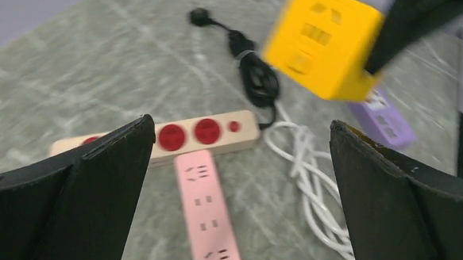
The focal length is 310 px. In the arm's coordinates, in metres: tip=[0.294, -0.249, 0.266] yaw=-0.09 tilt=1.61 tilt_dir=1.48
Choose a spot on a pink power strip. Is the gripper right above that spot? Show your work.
Pink power strip: pixel (216, 255)
Spot straight below the gripper: (225, 250)
Error right in the picture ≈ -0.009 m
Error up in the picture ≈ -0.005 m
Picture right, in the arm's axes = (cos(yaw), sin(yaw)) = (cos(-0.09), sin(-0.09)) = (0.996, -0.090)
Picture up, in the arm's axes = (-sin(yaw), cos(yaw)) = (0.090, 0.996)
Move = error right × picture right + error up × picture up = -0.009 × (0.996, -0.090) + (-0.005) × (0.090, 0.996) = (-0.009, -0.004) m
New position = tip + move = (0.294, -0.249) + (-0.009, -0.004) = (0.285, -0.253) m
Distance to move = √((-0.009)² + (-0.004)²) = 0.010 m
Lined up (within 0.02 m)? 0.010 < 0.02, so yes
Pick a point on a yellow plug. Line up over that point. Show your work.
Yellow plug: pixel (320, 43)
Spot straight below the gripper: (225, 250)
Error right in the picture ≈ 0.043 m
Error up in the picture ≈ 0.054 m
Picture right, in the arm's axes = (cos(yaw), sin(yaw)) = (cos(-0.09), sin(-0.09)) = (0.996, -0.090)
Picture up, in the arm's axes = (-sin(yaw), cos(yaw)) = (0.090, 0.996)
Move = error right × picture right + error up × picture up = 0.043 × (0.996, -0.090) + 0.054 × (0.090, 0.996) = (0.048, 0.050) m
New position = tip + move = (0.294, -0.249) + (0.048, 0.050) = (0.342, -0.199) m
Distance to move = √(0.048² + 0.050²) = 0.069 m
Lined up already (within 0.02 m)? 0.069 ≥ 0.02, so no
